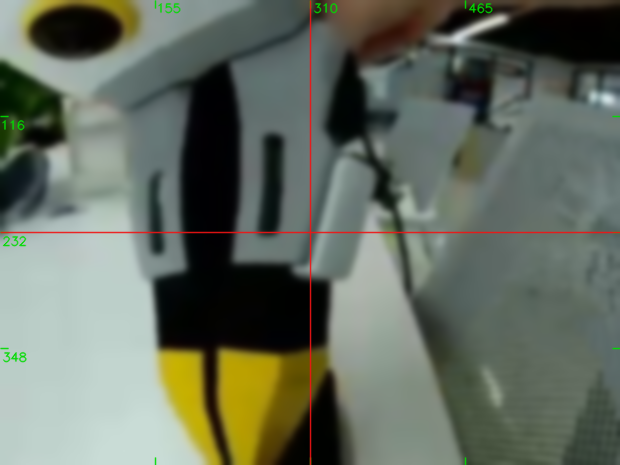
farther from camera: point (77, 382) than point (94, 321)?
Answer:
nope
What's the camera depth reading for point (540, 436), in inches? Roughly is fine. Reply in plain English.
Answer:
Somewhere near 6 inches.
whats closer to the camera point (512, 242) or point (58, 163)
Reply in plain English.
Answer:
Looks like point (512, 242).
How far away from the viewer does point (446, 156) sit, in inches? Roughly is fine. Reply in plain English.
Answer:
Depth: 48 inches.
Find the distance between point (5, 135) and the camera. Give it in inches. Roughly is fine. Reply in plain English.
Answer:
Point (5, 135) sits about 20 inches away.
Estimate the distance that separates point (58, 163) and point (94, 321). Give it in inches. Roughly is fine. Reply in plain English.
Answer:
Roughly 30 inches in a straight line.
